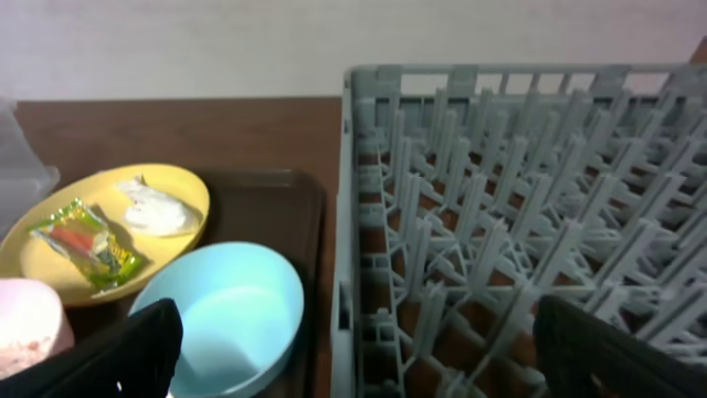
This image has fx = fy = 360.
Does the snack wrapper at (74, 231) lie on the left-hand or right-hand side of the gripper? I'm going with left.
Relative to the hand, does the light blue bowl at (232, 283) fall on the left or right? Left, I think.
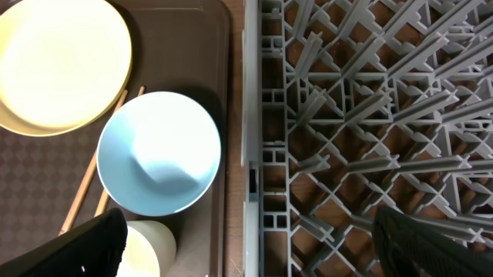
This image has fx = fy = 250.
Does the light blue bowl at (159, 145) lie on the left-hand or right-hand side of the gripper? I'm going with left.
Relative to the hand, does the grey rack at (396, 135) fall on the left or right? Right, I think.
